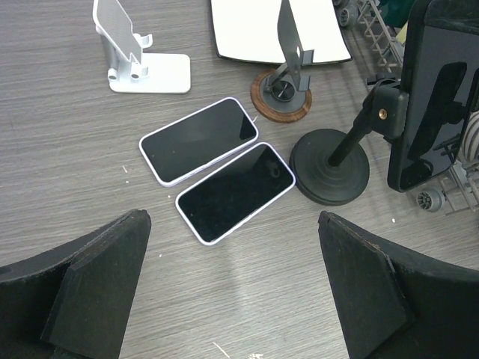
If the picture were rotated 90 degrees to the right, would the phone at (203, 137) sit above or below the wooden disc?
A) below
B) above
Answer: B) above
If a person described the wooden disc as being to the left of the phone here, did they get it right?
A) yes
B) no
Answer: B) no
